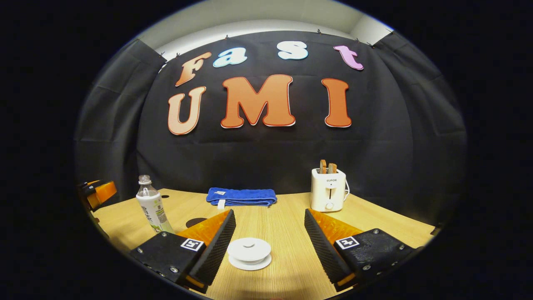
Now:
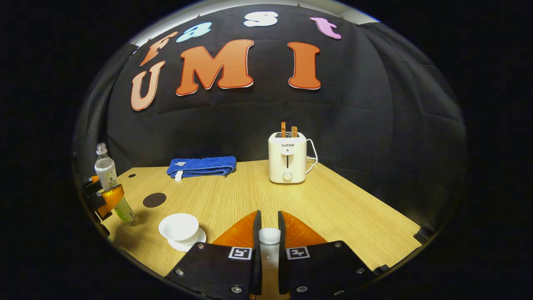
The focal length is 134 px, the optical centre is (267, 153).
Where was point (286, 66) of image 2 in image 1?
[321, 103]
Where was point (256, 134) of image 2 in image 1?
[295, 170]
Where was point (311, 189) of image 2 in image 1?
[348, 215]
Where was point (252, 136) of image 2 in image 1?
[292, 171]
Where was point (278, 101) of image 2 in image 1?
[316, 138]
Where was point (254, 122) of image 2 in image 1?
[295, 158]
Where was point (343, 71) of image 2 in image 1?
[368, 105]
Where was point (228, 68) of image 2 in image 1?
[272, 105]
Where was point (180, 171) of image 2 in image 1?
[223, 199]
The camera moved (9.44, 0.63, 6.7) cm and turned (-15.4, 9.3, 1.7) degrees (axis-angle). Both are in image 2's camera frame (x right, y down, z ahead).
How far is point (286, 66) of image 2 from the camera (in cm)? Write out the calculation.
Match in image 1: (321, 103)
Lens distortion: too large to triangulate
Estimated depth ~ 50.1 cm
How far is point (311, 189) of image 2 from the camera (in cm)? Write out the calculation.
Match in image 1: (348, 215)
Lens distortion: too large to triangulate
Estimated depth ~ 39.5 cm
